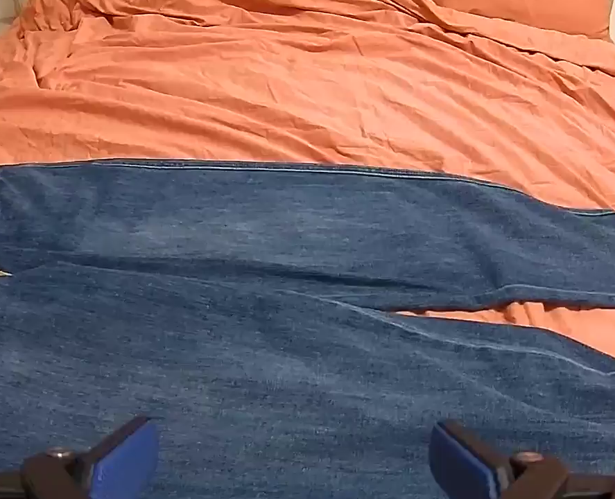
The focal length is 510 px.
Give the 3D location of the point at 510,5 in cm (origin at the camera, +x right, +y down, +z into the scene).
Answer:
(54.3, -66.6, 120.6)

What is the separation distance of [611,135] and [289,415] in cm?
74.8

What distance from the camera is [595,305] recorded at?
461 millimetres

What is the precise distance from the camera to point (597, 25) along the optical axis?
4.063ft

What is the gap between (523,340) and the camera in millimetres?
408

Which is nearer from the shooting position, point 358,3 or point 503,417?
point 503,417

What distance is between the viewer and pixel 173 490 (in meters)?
0.30

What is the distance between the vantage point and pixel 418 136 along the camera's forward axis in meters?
0.69

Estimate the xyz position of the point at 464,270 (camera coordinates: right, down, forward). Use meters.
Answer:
(0.153, 0.019, 0.489)

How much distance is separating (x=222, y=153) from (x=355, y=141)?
171 mm

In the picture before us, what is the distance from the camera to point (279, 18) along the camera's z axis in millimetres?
1066

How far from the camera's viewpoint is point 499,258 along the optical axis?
496 mm

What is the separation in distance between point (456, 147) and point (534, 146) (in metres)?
0.13

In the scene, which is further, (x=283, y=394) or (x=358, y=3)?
(x=358, y=3)

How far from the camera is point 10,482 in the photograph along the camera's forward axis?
7.4 cm

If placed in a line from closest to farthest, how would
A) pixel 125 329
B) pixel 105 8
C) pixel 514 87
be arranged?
pixel 125 329, pixel 514 87, pixel 105 8

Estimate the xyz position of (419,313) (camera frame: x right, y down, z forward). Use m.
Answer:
(0.100, 0.056, 0.453)

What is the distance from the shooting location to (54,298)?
15.04 inches

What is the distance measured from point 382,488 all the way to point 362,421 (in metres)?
0.05

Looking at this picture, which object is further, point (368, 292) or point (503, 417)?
point (368, 292)

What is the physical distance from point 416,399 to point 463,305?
0.436 feet

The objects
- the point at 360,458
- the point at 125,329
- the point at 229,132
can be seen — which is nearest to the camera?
the point at 360,458

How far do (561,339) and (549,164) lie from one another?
0.34m
